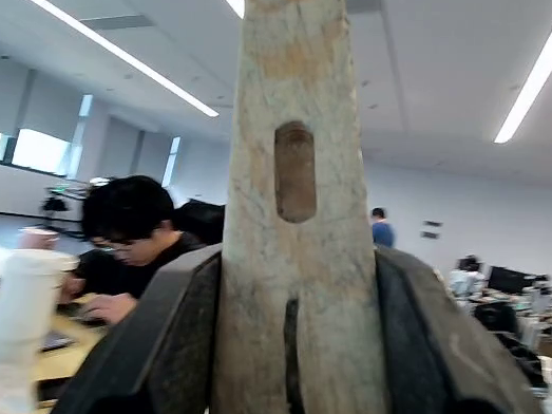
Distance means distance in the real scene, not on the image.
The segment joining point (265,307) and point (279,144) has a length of 1.8 inches.
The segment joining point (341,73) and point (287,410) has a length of 3.6 inches.
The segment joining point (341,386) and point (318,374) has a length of 0.2 inches.
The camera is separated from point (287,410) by 2.8 inches.
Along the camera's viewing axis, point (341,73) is 3.7 inches out.
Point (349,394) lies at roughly 2.7 inches from the camera.
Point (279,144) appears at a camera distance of 3.6 inches.
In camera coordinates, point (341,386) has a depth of 2.8 inches.
